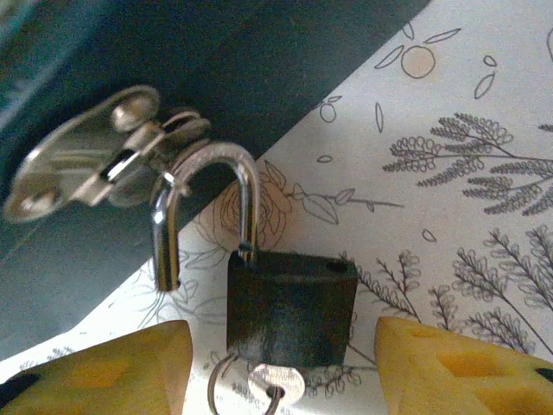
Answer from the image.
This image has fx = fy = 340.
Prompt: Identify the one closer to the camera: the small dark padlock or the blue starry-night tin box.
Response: The blue starry-night tin box

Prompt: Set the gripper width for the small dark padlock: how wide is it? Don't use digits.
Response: Three centimetres

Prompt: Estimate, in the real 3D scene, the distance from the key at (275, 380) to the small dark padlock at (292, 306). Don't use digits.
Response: Three centimetres

